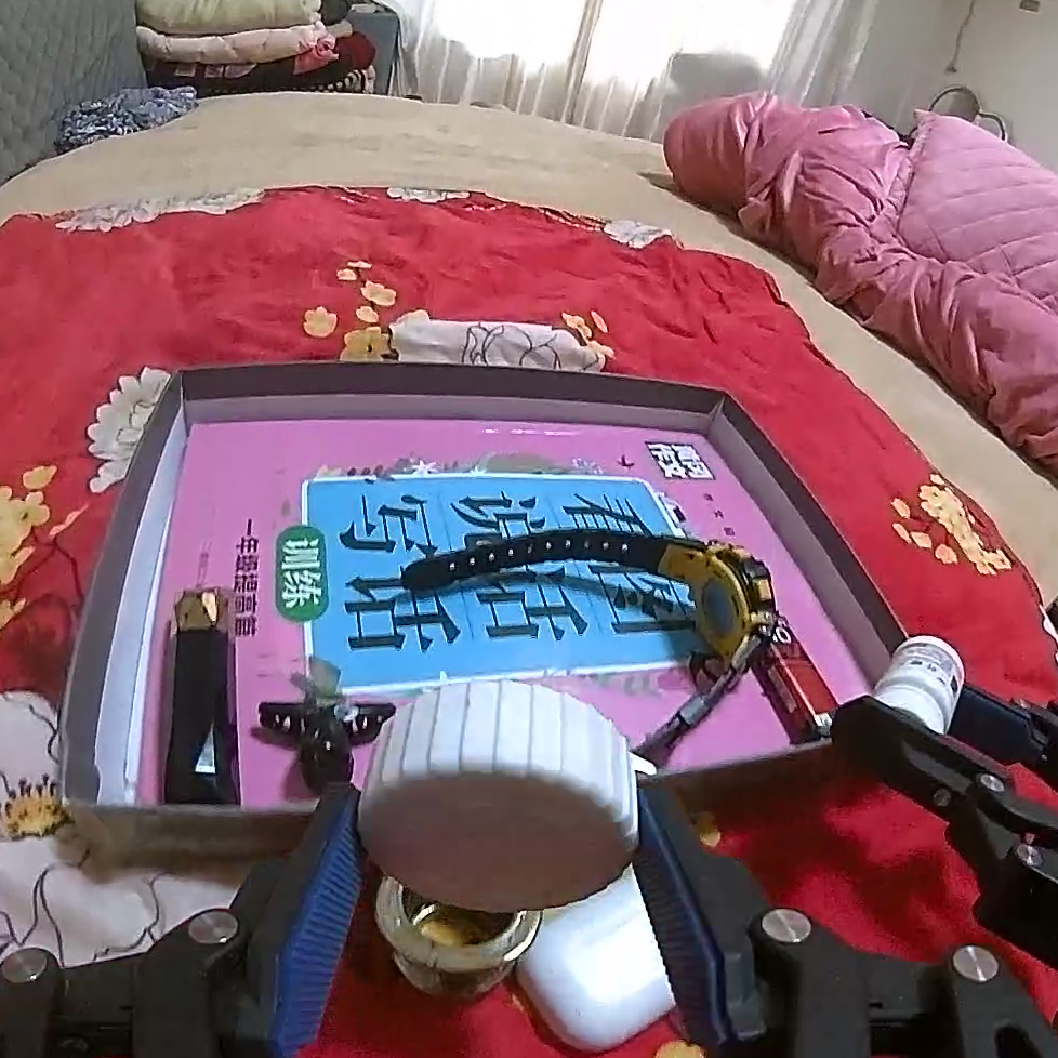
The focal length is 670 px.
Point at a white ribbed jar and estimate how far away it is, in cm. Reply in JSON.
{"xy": [500, 780], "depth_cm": 9.6}
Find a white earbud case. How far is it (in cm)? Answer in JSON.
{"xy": [597, 975], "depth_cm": 16.5}
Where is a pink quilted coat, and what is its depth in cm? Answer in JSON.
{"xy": [997, 282], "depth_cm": 56.5}
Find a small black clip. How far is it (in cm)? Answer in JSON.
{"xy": [321, 726], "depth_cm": 18.9}
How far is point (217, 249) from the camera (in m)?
0.428
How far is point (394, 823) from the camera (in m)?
0.106
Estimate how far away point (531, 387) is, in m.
0.332
